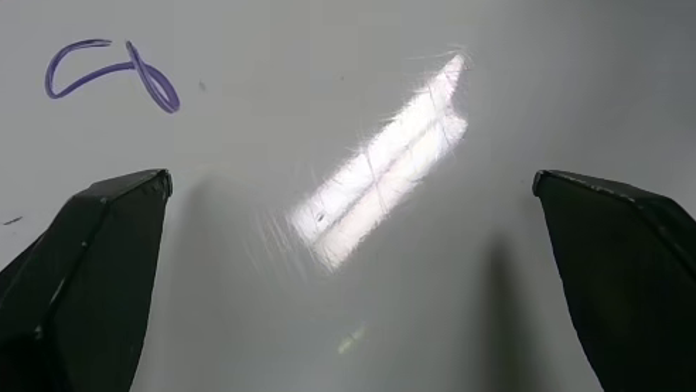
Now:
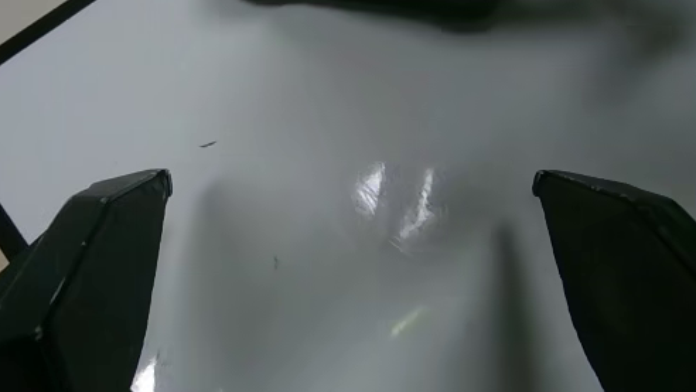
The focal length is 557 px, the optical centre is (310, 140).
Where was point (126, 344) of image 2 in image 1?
on the gripper
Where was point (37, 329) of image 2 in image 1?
on the gripper
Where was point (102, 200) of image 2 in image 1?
on the gripper
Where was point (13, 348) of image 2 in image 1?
on the gripper
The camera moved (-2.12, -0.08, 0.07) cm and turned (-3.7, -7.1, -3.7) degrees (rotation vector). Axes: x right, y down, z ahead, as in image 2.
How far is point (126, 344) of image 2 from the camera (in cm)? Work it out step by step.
Same point in image 1: it moves with the camera, so can't triangulate
Depth ≈ 7.8 cm
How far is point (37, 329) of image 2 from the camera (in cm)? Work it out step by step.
Same point in image 1: it moves with the camera, so can't triangulate
Depth ≈ 5.8 cm
